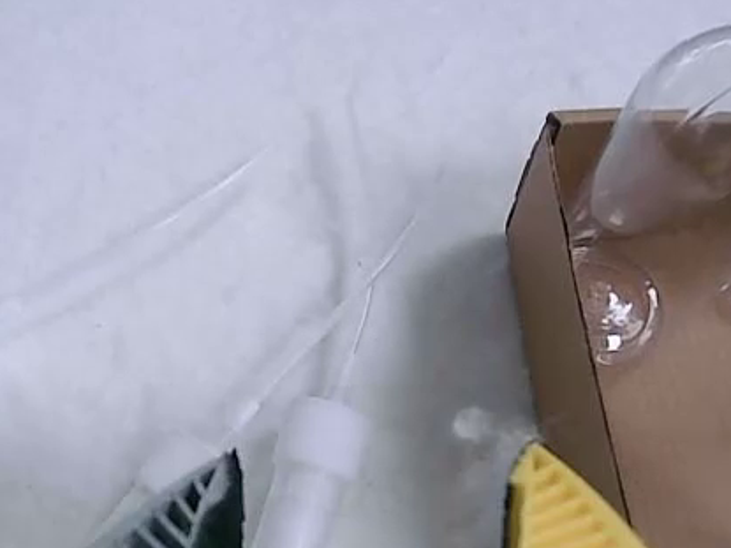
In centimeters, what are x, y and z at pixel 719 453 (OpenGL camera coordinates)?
(9.2, -4.7, -21.5)

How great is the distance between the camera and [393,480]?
0.20 m

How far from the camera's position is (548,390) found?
20.6cm

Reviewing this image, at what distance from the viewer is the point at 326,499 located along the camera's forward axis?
0.20 m

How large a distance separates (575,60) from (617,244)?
0.08 meters

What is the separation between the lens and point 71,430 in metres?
0.20

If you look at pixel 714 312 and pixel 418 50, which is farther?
pixel 418 50

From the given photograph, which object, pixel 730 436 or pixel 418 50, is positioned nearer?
pixel 730 436

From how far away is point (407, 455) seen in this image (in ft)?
0.68

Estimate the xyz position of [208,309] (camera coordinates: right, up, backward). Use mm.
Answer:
(-45, -10, -225)

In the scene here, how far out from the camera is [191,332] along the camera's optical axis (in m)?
0.22

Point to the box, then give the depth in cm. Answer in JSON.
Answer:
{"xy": [559, 309], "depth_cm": 19.9}

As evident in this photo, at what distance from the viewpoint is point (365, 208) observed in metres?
0.25

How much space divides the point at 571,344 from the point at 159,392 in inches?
4.22

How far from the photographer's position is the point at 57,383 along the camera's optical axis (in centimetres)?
21.0

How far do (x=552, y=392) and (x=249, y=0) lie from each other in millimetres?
176

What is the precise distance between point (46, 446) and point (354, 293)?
95mm
